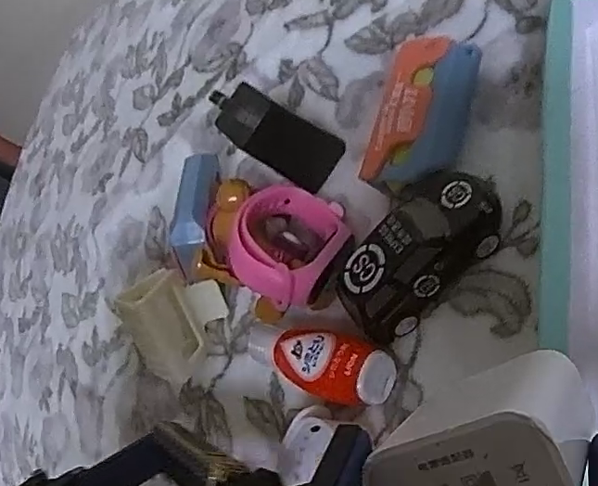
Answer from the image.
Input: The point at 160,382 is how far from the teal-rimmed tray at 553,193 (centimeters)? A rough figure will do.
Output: The estimated distance from the point at 160,382 to the teal-rimmed tray at 553,193 is 25 centimeters.
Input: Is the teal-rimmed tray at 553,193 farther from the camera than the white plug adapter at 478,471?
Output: Yes
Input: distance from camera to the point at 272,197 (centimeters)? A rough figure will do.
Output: Seen from the camera, the point at 272,197 lies at a depth of 25 centimeters.
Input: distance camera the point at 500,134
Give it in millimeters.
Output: Looking through the camera, the point at 500,134 is about 216 millimeters away.
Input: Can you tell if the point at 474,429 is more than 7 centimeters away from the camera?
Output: Yes
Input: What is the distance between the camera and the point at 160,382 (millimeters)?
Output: In camera coordinates, the point at 160,382 has a depth of 328 millimeters.
